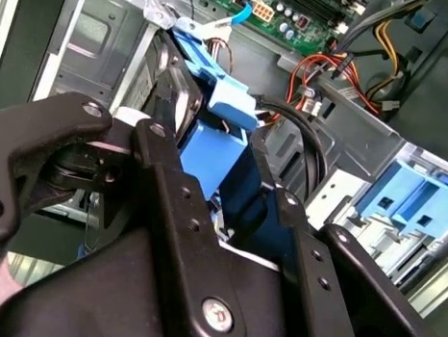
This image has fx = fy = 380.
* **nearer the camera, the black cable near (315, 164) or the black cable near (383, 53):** black cable near (315, 164)
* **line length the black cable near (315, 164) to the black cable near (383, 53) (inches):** 6.5
